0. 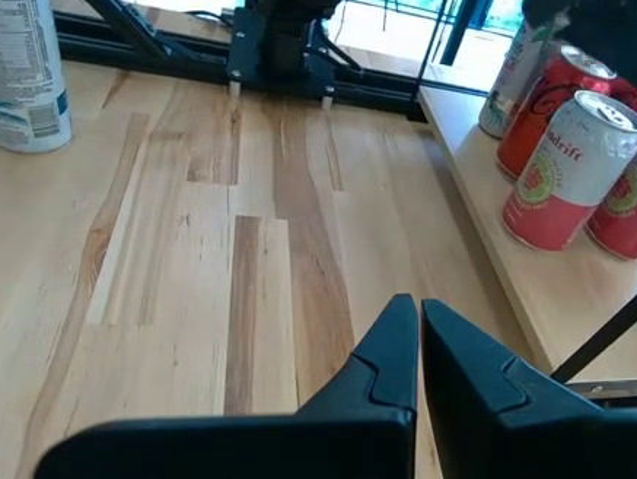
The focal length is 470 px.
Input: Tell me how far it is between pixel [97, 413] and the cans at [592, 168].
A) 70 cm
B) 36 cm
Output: B
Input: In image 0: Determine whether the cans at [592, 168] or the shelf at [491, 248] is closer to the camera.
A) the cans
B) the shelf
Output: A
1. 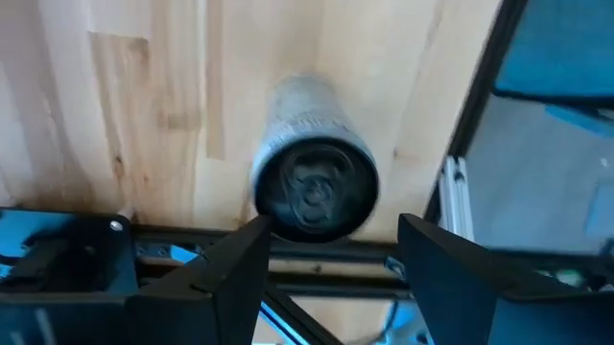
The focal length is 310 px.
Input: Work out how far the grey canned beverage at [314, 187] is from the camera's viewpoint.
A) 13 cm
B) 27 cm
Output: A
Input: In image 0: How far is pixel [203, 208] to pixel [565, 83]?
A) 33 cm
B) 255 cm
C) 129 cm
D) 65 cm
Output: A
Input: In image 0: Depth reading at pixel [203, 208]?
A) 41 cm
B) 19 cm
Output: A
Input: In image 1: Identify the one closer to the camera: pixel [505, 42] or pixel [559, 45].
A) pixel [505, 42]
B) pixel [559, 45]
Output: A
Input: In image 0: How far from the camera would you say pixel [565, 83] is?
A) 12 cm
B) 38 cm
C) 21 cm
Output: B
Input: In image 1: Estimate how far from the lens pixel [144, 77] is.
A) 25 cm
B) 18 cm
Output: A
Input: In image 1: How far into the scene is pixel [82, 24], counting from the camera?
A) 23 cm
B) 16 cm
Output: A
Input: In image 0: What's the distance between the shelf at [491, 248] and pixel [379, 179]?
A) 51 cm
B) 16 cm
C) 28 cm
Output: B
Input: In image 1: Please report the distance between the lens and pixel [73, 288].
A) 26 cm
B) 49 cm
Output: A
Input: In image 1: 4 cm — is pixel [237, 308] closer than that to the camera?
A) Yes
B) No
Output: B
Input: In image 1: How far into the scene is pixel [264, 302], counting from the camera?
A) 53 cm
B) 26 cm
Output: B
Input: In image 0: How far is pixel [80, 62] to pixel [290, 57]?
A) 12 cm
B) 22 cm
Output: B
